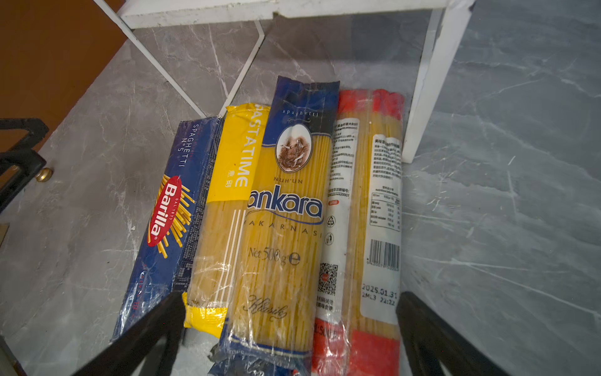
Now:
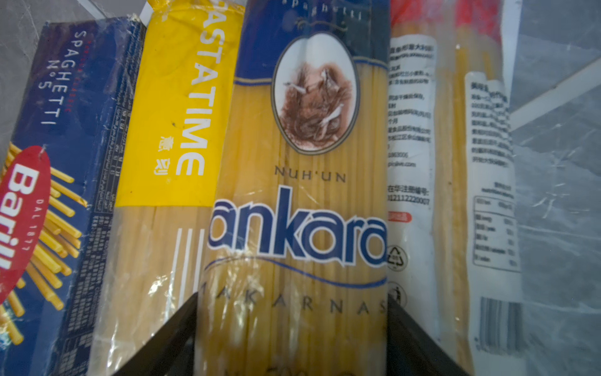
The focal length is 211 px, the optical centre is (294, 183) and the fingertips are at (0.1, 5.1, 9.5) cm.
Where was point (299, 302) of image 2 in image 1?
[279, 226]
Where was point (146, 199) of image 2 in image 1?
[221, 198]
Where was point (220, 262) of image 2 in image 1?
[251, 212]
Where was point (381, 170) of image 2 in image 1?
[319, 178]
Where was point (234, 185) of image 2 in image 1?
[258, 185]
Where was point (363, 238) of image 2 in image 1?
[307, 205]
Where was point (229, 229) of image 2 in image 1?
[255, 200]
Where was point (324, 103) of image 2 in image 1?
[296, 152]
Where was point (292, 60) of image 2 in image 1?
[285, 135]
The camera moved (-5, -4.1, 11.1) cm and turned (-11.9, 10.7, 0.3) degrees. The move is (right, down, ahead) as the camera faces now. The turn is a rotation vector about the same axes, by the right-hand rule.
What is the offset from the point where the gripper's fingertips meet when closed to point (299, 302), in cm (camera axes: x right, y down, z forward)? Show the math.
Same point in image 1: (279, 226)
Lens distortion: small
Corrected for the turn = (279, 226) rotated by (11.9, -10.7, -0.3) degrees = (239, 182)
Disparity in y = 182 - 302 = -120 px
Pixels from centre = 182 - 183 = -1 px
Depth = (focal length * move down - pixels from centre * move ahead) / disparity = (211 * (-4.1) - (-1) * 11.1) / (-120) = (-865.1 - (-11.1)) / (-120) = -854 / (-120) = 7.1 cm
Right of the camera ≈ 0.2 cm
Down from the camera ≈ 3.7 cm
Offset = (right, down, depth) - fingertips = (0.2, 3.7, 7.1) - (0.1, 5.1, 9.5) = (0.1, -1.4, -2.4) cm
Would the fingertips close on that exact spot? no
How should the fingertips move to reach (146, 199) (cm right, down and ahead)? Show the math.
Same point in image 1: (221, 198)
Lens distortion: small
Corrected for the turn = (221, 198) rotated by (11.9, -10.7, -0.3) degrees = (172, 154)
Disparity in y = 154 - 199 = -45 px
Pixels from centre = 154 - 183 = -29 px
Depth = (focal length * move down - pixels from centre * move ahead) / disparity = (211 * (-4.1) - (-29) * 11.1) / (-45) = (-865.1 - (-321.9)) / (-45) = -543.2 / (-45) = 12.1 cm
Right of the camera = (x - centre x) * depth / focal length = (146 - 294) * 12.1 / 211 = -8.5 cm
Down from the camera = (y - centre y) * depth / focal length = (199 - 183) * 12.1 / 211 = 0.9 cm
Offset = (right, down, depth) - fingertips = (-8.5, 0.9, 12.1) - (0.1, 5.1, 9.5) = (-8.6, -4.2, 2.6) cm
Would the fingertips close on that exact spot? no
